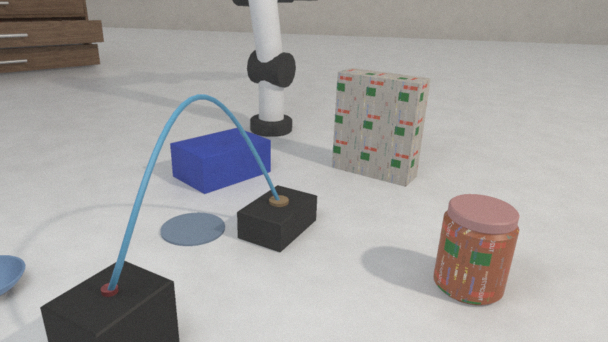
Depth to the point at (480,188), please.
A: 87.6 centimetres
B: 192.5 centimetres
A: 87.6 centimetres
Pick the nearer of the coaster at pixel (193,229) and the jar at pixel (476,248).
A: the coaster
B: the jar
B: the jar
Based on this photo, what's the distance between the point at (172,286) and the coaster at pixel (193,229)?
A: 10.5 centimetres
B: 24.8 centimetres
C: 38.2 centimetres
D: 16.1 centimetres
B: 24.8 centimetres
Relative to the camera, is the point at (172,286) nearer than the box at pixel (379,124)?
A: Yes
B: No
A: Yes
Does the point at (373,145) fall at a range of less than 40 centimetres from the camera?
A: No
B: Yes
A: No
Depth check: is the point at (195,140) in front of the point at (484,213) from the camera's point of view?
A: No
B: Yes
A: No
